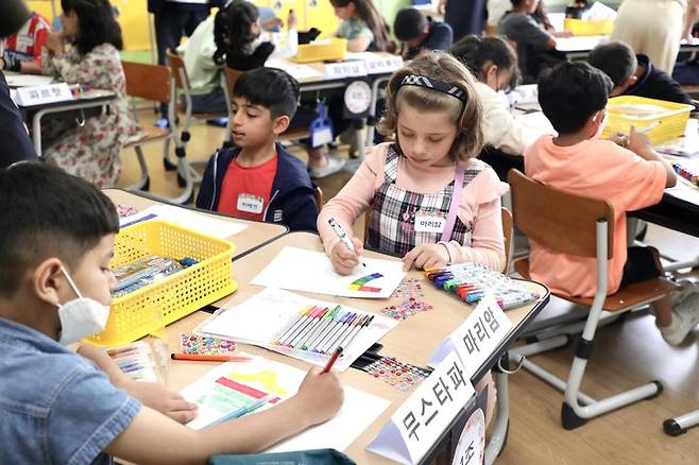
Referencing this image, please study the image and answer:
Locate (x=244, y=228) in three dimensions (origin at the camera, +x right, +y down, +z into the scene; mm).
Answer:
(-275, -10, 1810)

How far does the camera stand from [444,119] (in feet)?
5.49

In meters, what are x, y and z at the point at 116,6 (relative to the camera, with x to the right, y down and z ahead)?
(-2.03, -1.96, 5.99)

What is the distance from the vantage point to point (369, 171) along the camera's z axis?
6.20ft

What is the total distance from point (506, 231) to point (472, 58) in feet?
4.65

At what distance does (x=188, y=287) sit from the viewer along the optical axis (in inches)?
52.4

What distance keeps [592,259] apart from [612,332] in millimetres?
701

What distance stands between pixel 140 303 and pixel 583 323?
6.34 ft

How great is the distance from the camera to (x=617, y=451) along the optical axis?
79.2 inches

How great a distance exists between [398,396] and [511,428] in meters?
1.18

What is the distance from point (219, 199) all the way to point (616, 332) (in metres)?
1.60

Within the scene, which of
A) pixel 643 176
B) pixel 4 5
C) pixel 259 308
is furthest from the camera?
pixel 643 176

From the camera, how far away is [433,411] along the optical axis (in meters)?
0.99

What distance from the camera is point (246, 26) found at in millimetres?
3879

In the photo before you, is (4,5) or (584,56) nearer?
(4,5)

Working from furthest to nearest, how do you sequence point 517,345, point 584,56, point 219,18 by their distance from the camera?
1. point 584,56
2. point 219,18
3. point 517,345

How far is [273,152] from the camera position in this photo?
2.28 meters

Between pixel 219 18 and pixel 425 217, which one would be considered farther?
pixel 219 18

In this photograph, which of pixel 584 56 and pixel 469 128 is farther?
pixel 584 56

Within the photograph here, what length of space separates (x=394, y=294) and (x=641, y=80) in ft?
7.67

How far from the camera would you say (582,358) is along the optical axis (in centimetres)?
208

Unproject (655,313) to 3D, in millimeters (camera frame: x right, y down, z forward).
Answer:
(1103, 292, 2480)

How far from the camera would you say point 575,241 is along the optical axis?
2.00 m
